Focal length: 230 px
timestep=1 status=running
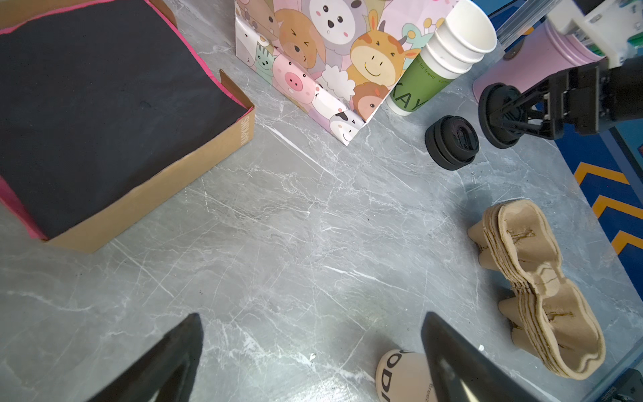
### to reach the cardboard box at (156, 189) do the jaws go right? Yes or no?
no

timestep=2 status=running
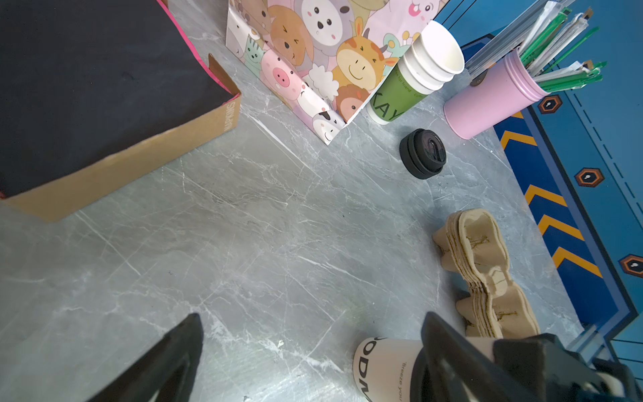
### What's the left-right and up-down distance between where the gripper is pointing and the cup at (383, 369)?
3 inches to the right, 6 inches down

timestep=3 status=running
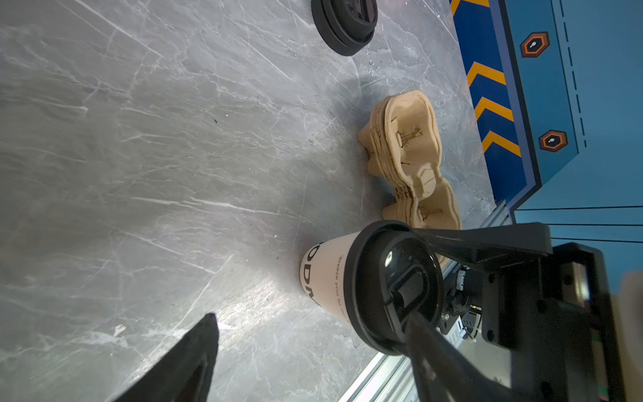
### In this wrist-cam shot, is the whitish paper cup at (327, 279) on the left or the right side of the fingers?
right

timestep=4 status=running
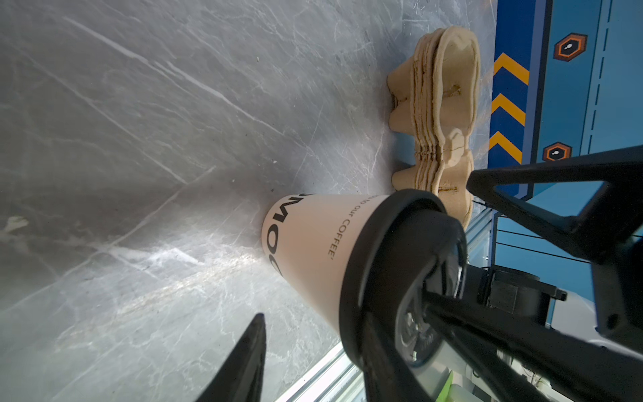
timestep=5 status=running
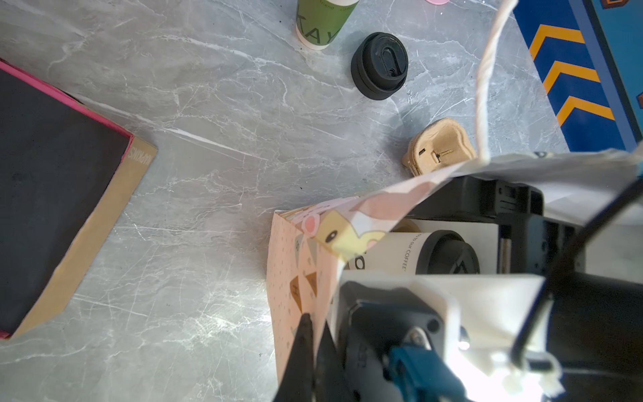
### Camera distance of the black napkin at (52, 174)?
about 9 inches

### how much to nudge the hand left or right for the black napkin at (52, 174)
10 inches to the left

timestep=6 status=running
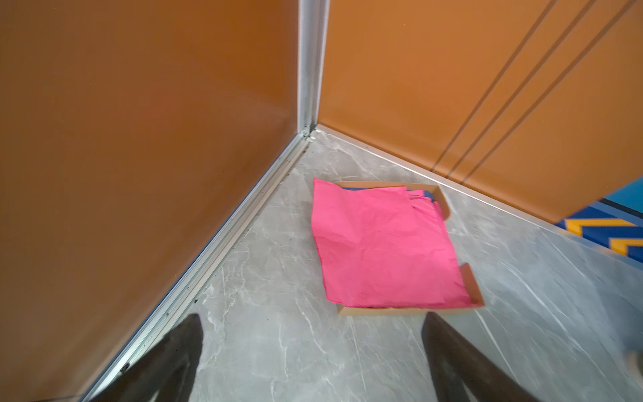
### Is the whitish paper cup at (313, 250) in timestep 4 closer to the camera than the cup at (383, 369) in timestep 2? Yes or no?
yes

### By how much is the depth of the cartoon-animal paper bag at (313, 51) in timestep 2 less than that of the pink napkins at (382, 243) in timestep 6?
5 inches

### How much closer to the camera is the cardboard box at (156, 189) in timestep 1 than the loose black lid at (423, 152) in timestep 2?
7 inches

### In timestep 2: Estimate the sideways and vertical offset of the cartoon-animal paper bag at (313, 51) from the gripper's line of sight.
0 inches to the left, 4 inches up

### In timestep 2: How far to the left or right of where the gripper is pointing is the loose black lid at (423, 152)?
8 inches to the right

